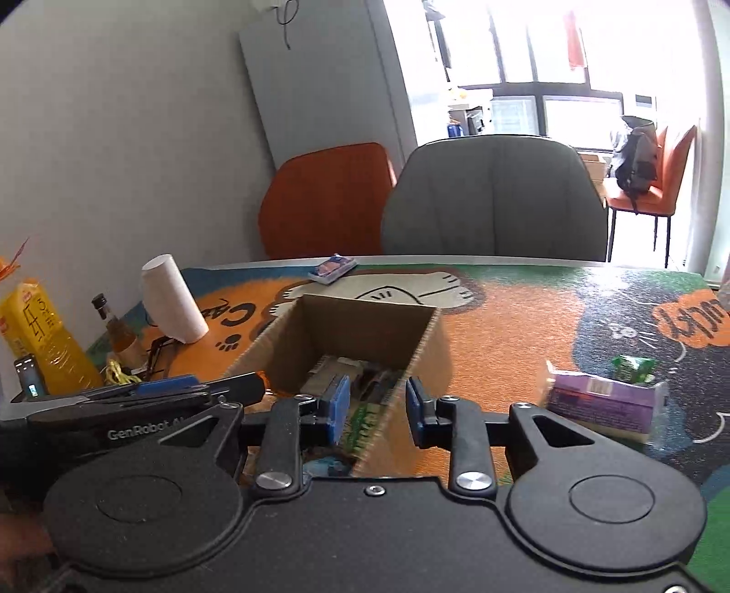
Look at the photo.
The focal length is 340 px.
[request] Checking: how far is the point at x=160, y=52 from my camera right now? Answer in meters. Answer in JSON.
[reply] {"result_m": 0.64}
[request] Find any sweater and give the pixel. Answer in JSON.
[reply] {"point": null}
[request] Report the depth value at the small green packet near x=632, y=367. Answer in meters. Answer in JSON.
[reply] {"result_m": 0.25}
